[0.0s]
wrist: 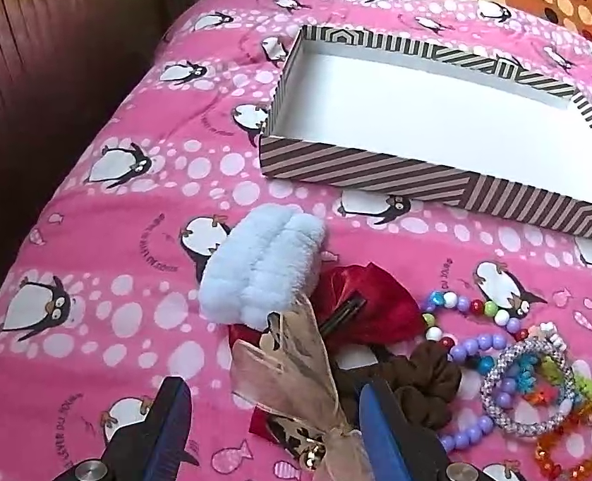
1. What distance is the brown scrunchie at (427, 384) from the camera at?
19 cm
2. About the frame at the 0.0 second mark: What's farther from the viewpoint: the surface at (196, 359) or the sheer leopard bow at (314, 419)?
the surface at (196, 359)
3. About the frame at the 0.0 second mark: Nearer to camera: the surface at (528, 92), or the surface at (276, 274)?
the surface at (276, 274)
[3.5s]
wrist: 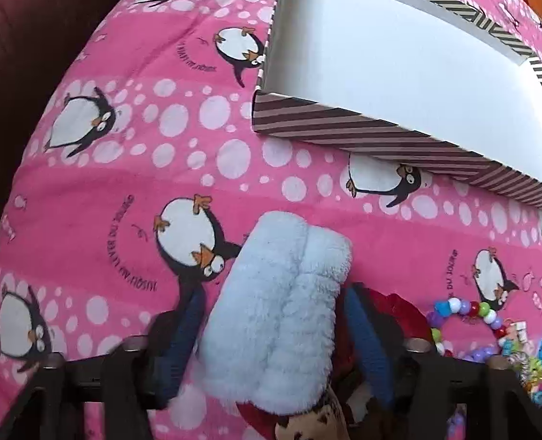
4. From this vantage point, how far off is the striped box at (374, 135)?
14 cm
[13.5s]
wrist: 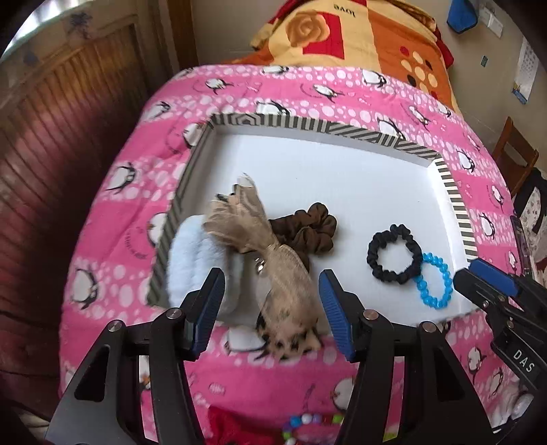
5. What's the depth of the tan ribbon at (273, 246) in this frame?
15 cm
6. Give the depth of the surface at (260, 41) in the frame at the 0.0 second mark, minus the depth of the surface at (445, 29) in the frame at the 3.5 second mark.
22 cm
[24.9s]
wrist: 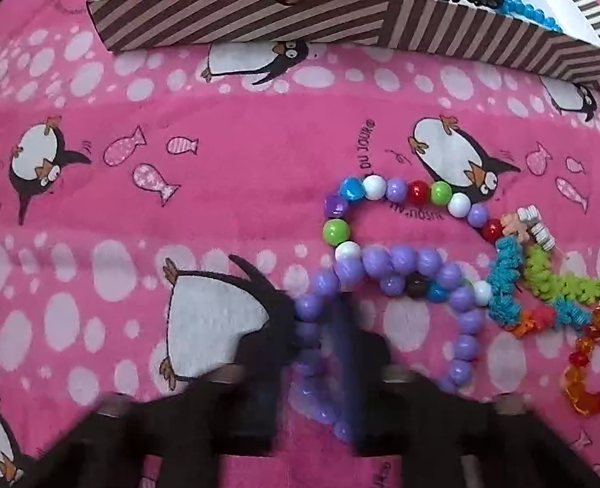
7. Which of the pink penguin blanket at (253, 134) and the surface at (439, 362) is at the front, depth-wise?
the surface at (439, 362)
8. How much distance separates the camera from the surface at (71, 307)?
12 cm
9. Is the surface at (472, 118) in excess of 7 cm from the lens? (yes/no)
yes
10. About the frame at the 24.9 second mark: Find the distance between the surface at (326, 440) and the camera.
11 cm
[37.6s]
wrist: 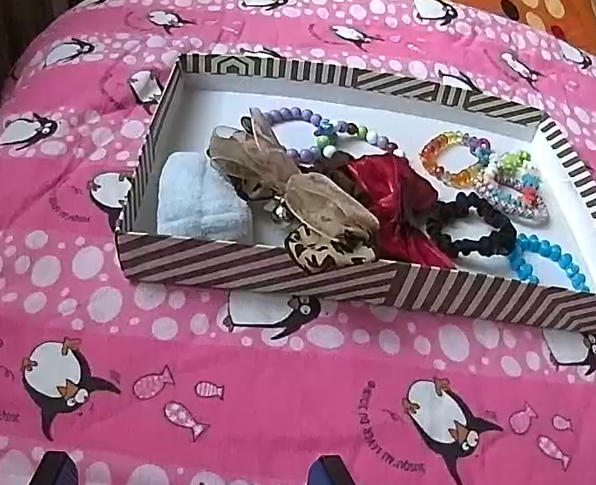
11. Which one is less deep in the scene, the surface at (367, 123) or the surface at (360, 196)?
the surface at (360, 196)
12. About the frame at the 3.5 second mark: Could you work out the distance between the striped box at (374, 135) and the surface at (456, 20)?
26 cm
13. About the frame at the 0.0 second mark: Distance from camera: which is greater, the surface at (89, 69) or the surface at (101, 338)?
the surface at (89, 69)
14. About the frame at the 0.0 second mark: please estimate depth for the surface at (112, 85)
57 cm
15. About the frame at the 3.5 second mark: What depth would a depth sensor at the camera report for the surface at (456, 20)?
23 cm
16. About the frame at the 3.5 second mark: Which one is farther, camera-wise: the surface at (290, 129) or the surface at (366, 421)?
the surface at (290, 129)
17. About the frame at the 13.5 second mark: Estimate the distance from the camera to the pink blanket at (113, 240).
18 cm
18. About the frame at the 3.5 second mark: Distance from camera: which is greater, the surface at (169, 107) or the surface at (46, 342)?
the surface at (169, 107)
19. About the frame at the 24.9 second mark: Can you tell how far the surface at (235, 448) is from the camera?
7 cm
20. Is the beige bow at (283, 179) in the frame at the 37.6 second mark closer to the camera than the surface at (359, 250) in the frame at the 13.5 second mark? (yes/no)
no
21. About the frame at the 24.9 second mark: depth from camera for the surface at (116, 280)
12 cm
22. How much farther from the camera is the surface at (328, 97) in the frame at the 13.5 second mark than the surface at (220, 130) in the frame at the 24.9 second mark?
14 cm
